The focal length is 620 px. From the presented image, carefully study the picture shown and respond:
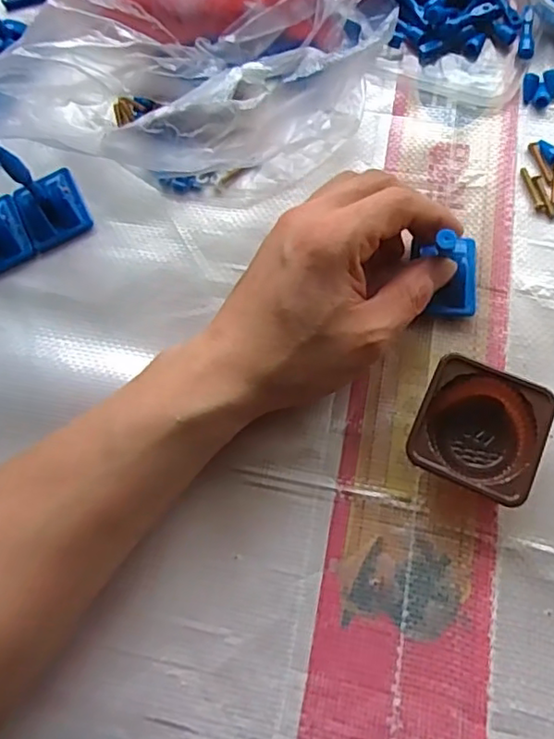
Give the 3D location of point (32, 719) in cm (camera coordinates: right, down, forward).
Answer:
(-10.0, 14.2, 30.0)

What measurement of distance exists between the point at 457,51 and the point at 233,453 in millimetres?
275

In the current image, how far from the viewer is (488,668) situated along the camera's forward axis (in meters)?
0.27

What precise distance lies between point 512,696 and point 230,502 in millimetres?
142

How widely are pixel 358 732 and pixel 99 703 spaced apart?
0.11 meters

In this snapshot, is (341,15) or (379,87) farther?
(379,87)

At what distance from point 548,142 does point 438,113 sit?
6.7cm

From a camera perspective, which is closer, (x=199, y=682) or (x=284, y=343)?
(x=284, y=343)

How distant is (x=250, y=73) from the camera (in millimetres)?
316

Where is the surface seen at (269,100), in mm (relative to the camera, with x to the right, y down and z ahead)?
(-4, -128, 280)

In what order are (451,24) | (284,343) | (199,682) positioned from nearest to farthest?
(284,343), (199,682), (451,24)

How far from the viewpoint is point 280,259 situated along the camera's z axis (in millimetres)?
262

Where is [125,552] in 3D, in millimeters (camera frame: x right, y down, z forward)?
(-63, 75, 289)

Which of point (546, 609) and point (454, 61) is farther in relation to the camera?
point (454, 61)

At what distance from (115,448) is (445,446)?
0.15m

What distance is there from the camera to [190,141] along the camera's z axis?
28.5cm

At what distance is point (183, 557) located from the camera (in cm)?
30.4

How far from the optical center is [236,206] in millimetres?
352

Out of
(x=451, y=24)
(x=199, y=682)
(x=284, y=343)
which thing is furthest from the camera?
(x=451, y=24)

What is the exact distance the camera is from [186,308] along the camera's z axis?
340 mm

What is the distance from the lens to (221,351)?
0.28 m

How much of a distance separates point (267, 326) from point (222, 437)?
0.06 metres

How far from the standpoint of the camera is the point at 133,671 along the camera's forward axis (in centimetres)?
29.7
